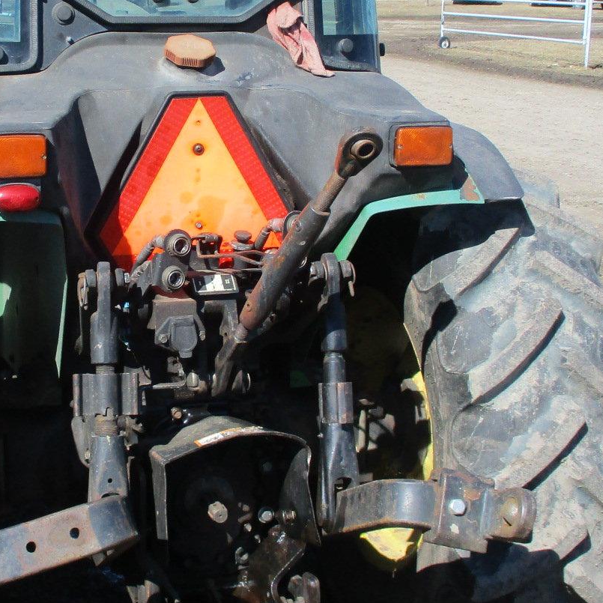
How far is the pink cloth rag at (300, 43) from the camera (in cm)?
351.8
